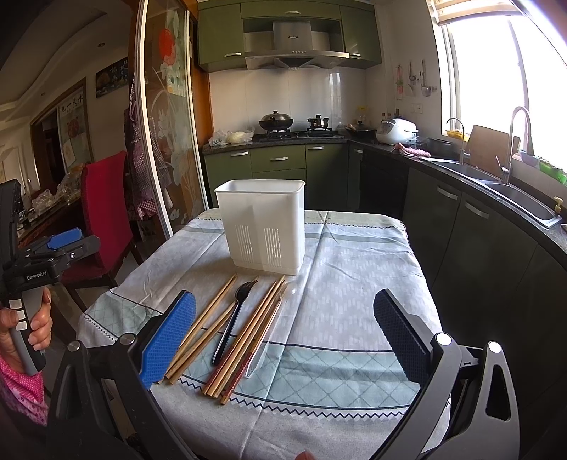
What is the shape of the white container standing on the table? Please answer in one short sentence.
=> It is roughly box-shaped, with sides that taper slightly towards the base.
How much distance separates the camera from the point at 326,56? Roughly is fine.
=> 5 feet
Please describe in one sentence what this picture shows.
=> The picture shows a kitchen in which a cloth-covered table holds a white container and several long utensils, with black gripper fingers in the foreground and another hand-held gripper at the left.
How far is the point at 430,82 from where the picture was taken? Roughly is fine.
=> 4 feet
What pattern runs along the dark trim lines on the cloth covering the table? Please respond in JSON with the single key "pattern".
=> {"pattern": "zigzag"}
Which one's nearer, the tabletop at 354,248 or the point at 307,182?
=> the tabletop at 354,248
